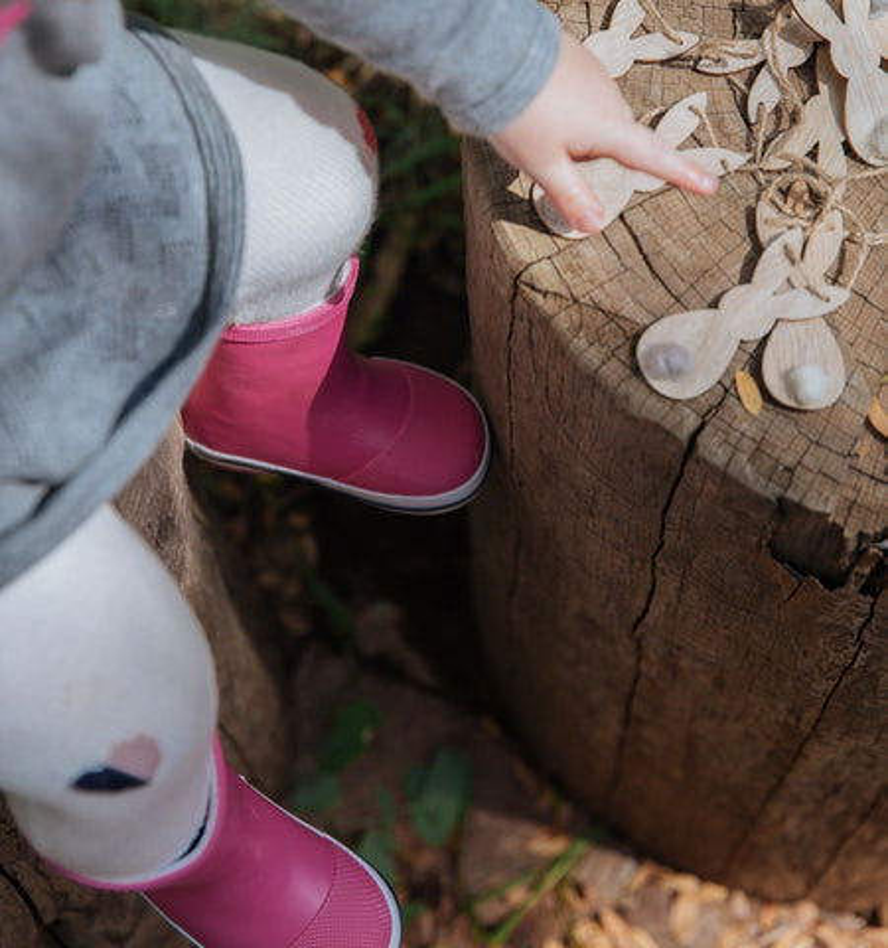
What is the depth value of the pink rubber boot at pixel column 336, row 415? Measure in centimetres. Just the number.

94.3

